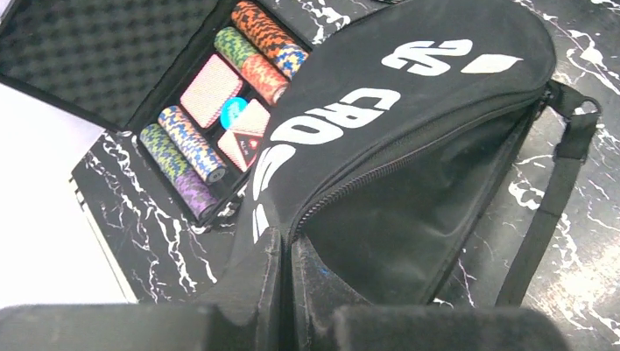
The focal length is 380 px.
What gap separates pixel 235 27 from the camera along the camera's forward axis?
1.834ft

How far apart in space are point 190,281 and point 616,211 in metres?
0.54

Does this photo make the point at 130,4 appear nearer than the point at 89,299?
Yes

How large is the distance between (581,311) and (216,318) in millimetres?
472

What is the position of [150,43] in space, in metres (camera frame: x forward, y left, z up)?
(0.541, 0.230, 0.190)

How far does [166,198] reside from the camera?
23.78 inches

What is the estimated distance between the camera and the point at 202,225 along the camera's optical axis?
1.730 feet

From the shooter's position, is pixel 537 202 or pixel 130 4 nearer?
pixel 537 202

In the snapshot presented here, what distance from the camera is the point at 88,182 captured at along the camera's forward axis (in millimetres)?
678

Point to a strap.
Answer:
(553, 198)

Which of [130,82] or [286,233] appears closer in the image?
[286,233]

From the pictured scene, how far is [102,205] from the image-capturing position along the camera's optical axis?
2.163ft

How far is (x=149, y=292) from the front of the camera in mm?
598

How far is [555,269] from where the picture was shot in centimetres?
40.2

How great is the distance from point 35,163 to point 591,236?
81.0cm

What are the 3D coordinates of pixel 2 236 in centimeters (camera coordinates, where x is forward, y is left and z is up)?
(56.3, 48.4, -9.6)

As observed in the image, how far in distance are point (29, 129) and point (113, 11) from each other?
0.26m

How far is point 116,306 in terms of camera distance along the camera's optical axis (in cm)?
3.2
